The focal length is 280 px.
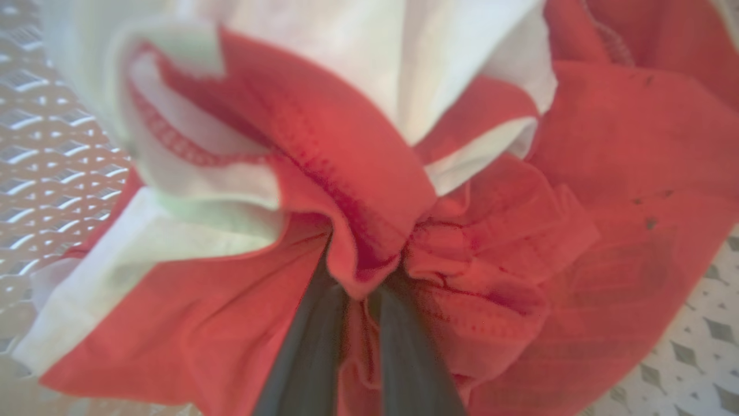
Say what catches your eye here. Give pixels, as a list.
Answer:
- red clothing (357,191)

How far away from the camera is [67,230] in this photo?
0.354 feet

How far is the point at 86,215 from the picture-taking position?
111mm

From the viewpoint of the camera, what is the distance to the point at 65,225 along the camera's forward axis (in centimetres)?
10.6
